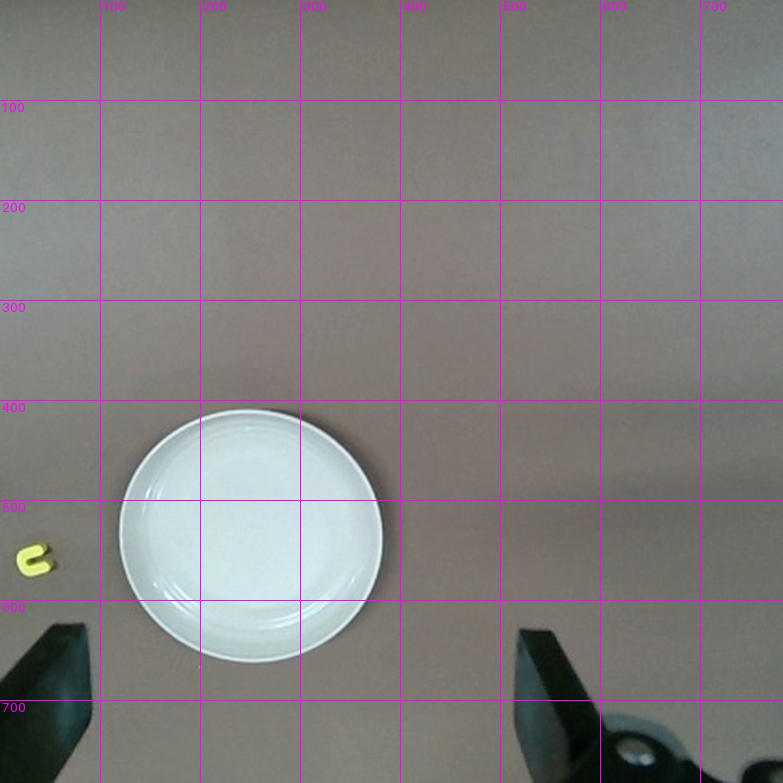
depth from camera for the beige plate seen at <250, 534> 562 millimetres
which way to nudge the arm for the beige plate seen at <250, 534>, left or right Left
